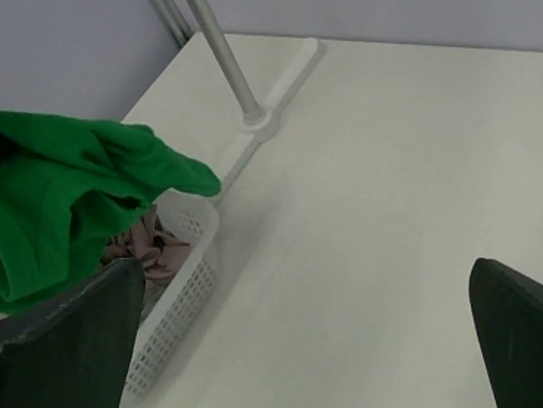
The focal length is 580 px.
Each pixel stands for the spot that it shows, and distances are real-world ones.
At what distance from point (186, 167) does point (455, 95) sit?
1.367 feet

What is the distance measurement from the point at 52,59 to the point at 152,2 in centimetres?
23.3

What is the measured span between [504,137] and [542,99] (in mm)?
78

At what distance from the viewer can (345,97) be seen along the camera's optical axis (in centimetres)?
85.6

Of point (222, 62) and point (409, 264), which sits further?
point (222, 62)

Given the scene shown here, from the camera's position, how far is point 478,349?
55.7cm

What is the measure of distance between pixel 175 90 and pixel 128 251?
422mm

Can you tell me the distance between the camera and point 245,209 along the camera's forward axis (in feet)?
2.60

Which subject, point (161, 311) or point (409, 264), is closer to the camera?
point (161, 311)

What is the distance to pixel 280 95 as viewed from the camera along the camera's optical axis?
2.910 ft

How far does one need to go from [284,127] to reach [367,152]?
0.494 feet

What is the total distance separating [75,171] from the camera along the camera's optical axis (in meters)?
0.47

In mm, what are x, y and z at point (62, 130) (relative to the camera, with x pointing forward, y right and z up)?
(461, -163, 58)

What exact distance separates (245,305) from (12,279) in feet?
0.97

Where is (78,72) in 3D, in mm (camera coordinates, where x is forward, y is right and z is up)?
(998, -326, 223)

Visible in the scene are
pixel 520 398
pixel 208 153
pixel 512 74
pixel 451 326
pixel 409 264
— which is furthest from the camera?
pixel 208 153

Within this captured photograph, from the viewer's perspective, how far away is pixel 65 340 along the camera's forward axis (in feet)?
0.34

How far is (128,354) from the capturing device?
141 millimetres

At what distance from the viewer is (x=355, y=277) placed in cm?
66.2

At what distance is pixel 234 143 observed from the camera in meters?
0.85

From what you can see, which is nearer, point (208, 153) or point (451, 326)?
point (451, 326)

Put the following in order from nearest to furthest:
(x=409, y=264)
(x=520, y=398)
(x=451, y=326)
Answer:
1. (x=520, y=398)
2. (x=451, y=326)
3. (x=409, y=264)

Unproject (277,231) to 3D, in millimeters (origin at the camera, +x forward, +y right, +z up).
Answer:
(746, 9, -36)
